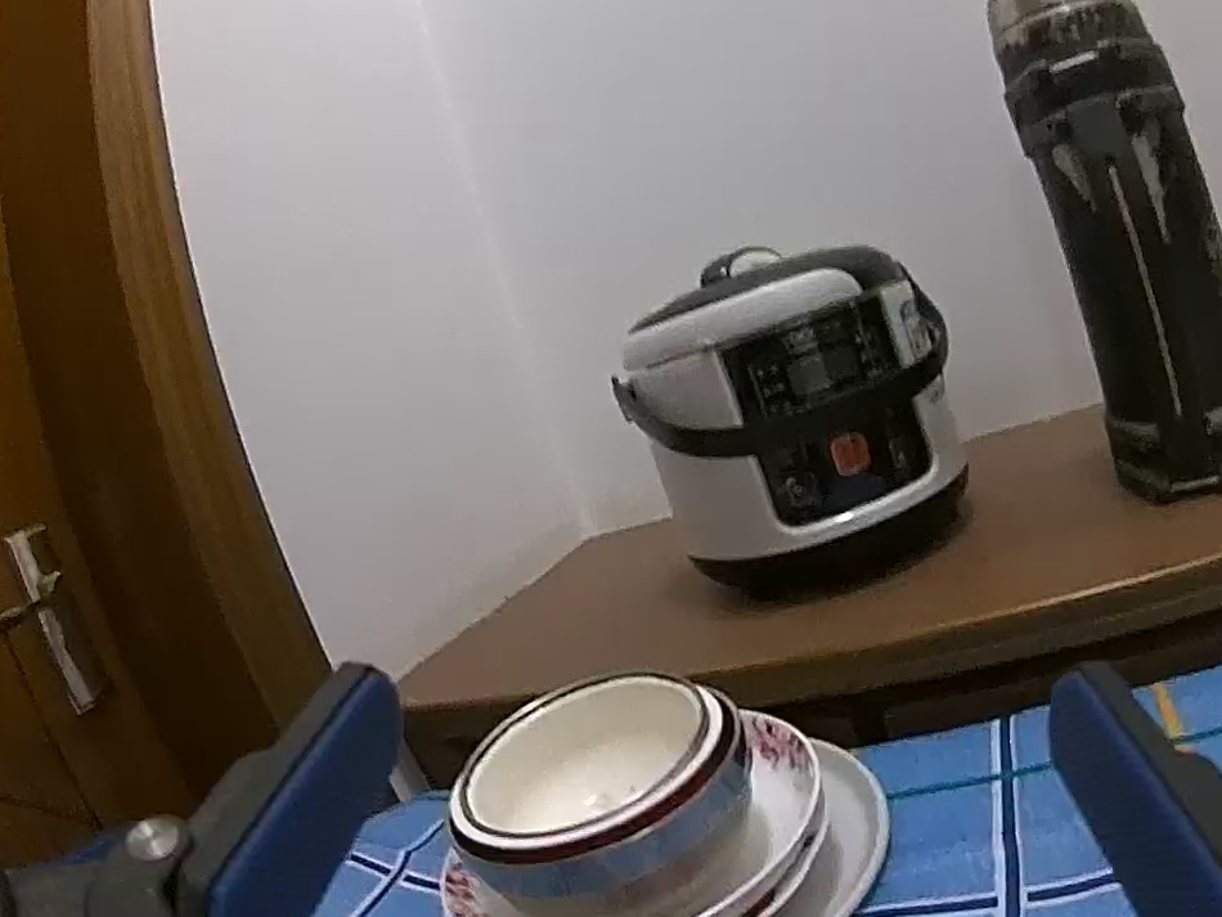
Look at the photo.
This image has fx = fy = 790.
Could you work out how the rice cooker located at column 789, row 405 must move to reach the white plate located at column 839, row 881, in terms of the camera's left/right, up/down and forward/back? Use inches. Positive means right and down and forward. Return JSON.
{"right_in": 0.3, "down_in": 7.8, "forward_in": -7.0}

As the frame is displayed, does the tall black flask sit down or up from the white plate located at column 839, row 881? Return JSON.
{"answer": "up"}

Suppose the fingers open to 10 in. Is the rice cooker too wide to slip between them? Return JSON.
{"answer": false}

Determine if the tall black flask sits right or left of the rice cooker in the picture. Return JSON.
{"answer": "right"}

